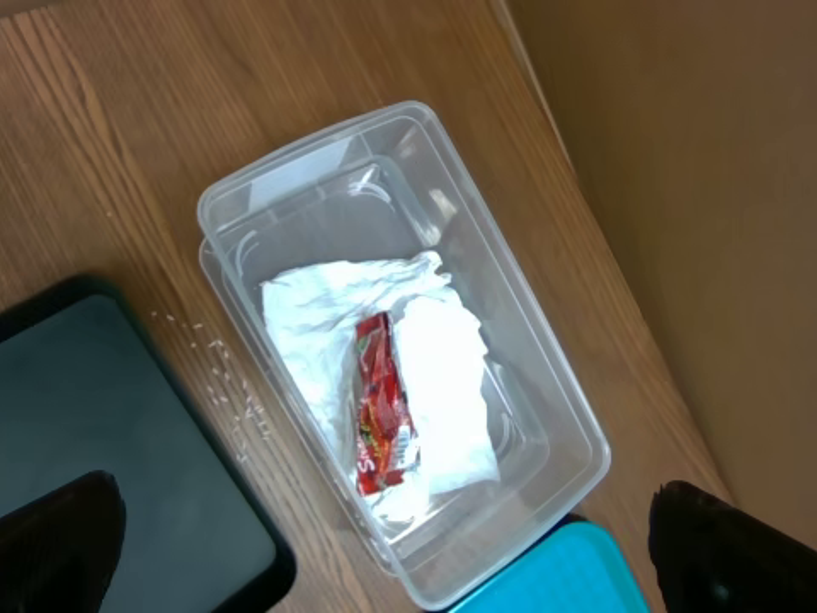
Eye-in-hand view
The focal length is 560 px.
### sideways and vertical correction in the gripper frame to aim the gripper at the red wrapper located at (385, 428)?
0.4 cm left and 19.0 cm down

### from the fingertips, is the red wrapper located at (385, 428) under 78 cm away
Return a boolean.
True

